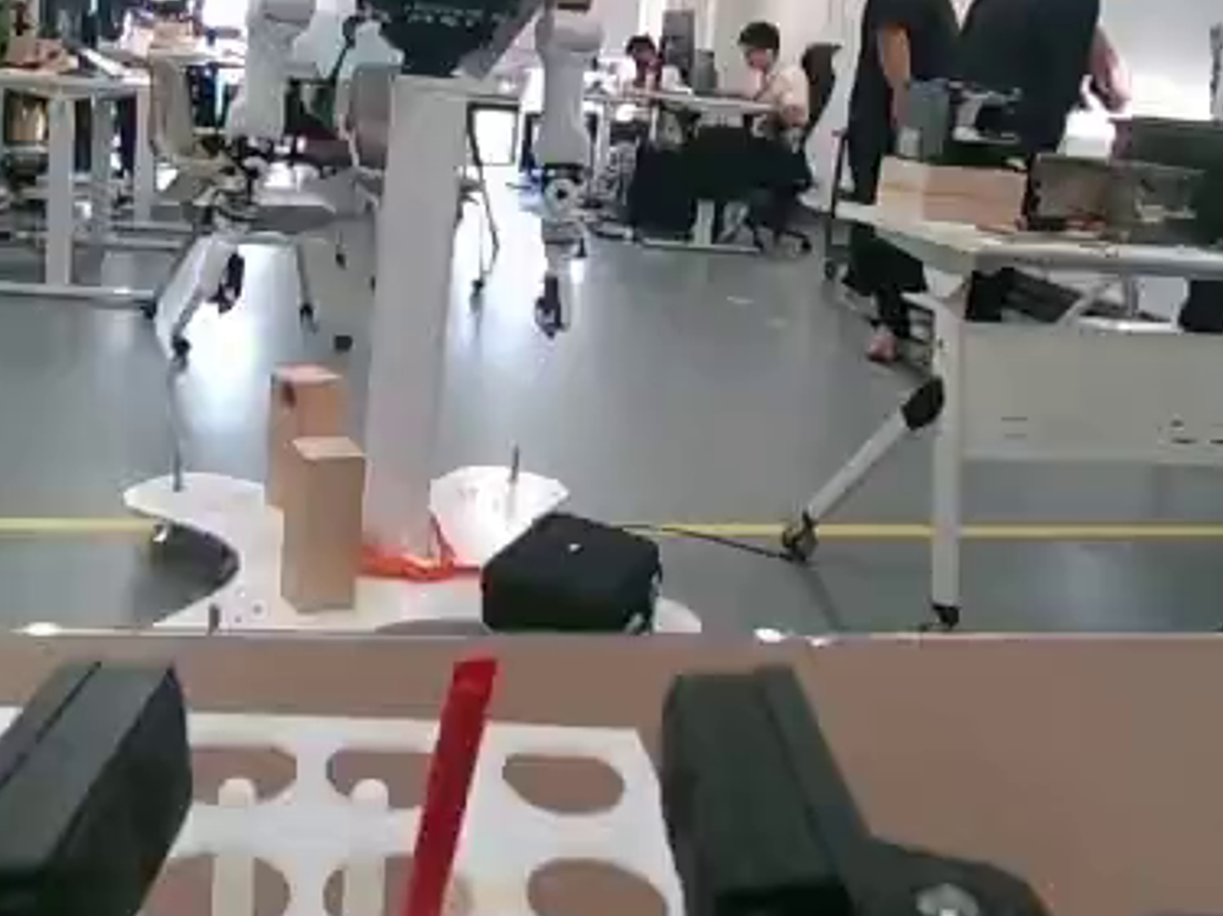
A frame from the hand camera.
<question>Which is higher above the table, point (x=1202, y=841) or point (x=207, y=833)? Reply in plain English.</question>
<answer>Of point (x=1202, y=841) and point (x=207, y=833), point (x=207, y=833) is higher.</answer>
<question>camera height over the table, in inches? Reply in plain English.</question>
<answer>The lens's height over the table is 9.6 inches.</answer>
